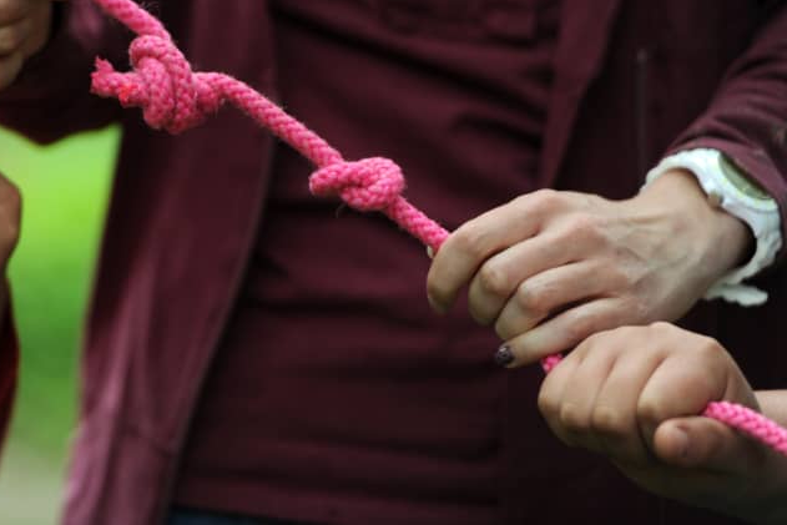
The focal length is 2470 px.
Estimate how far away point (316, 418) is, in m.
1.098
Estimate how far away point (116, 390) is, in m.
1.144
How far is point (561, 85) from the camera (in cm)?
107.2
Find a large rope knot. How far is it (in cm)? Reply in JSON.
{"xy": [159, 85], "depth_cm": 95.8}
